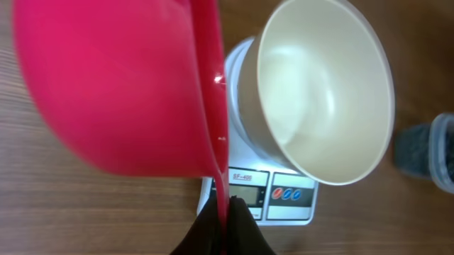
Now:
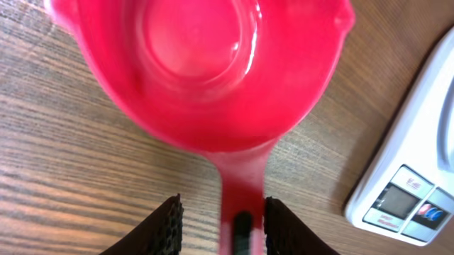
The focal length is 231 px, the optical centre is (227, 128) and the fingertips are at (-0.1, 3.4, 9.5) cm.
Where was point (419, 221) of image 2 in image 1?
[281, 204]
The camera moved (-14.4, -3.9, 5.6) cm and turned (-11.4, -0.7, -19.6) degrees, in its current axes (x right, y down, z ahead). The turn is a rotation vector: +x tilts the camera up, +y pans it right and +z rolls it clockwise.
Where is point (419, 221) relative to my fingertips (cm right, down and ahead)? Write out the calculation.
Same point in image 1: (281, 204)
Lens distortion: small
With the camera's turn undone = (281, 204) rotated by (11.4, 0.7, 19.6) degrees = (261, 170)
Disparity in x = 261 − 419 = -158 px
Pixels from centre = 261 − 227 = 34 px
Depth = (focal length × move right − pixels from centre × move ahead) / disparity = (231 × (-14.4) − 34 × 5.6) / (-158) = (-3326.4 − 190.4) / (-158) = -3516.8 / (-158) = 22.3 cm
Right of the camera ≈ 18.8 cm
Down from the camera ≈ 9.1 cm
Offset = (right, down, depth) − fingertips = (18.8, 9.1, 22.3) − (-0.1, 3.4, 9.5) = (18.9, 5.7, 12.8) cm
Would closing now pinch that exact spot? no
